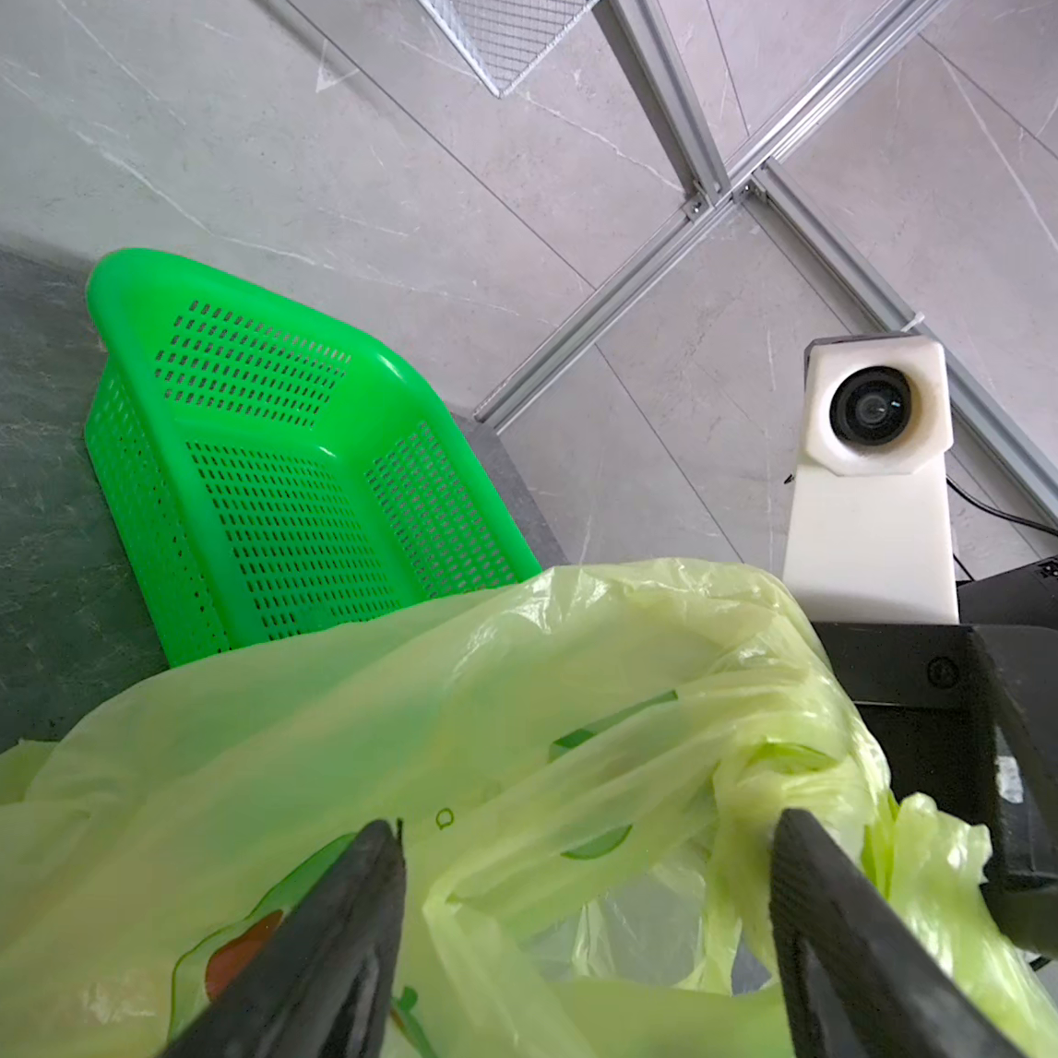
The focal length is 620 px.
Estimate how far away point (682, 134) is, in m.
0.66
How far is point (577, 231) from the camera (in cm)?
73.0
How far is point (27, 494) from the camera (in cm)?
31.2
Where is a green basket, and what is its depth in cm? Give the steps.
Position in the image: (303, 499)
Edges: (96, 471), (430, 388)
Apparent size = √((430 - 96)² + (471 - 388)²) = 344 px
True size ≈ 24.7 cm
Distance from the camera = focal length · true size / apparent size = 620 · 24.7 / 344 = 44.5 cm
